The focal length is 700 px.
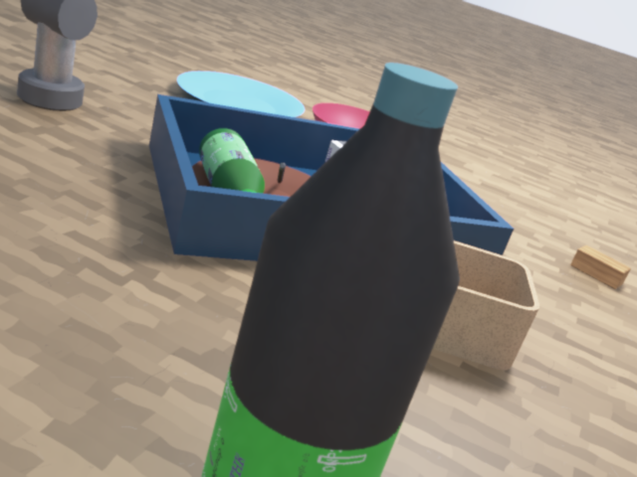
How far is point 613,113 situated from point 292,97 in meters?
1.43

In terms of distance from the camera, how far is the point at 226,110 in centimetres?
96.6

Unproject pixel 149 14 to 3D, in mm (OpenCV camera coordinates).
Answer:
(-420, -559, 1738)

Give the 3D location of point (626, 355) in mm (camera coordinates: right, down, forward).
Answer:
(352, 134, 792)

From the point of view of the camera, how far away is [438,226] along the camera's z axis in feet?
0.92

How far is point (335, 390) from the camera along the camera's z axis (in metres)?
0.29

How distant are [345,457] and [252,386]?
2.04 inches

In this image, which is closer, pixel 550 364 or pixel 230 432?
pixel 230 432

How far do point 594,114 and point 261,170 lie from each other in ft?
5.17

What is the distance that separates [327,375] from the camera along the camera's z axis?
0.28m

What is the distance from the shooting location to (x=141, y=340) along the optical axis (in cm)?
58.5

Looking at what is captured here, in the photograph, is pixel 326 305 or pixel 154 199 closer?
pixel 326 305

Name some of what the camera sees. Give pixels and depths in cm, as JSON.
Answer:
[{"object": "bottle", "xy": [230, 162], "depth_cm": 79.0}, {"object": "plate", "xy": [239, 92], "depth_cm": 131.2}, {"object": "block", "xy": [600, 266], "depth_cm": 96.3}]

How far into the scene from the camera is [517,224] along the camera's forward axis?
1.09 meters

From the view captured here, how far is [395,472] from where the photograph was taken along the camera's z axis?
0.52 meters

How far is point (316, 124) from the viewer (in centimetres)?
101.6

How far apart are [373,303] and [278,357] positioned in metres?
0.05
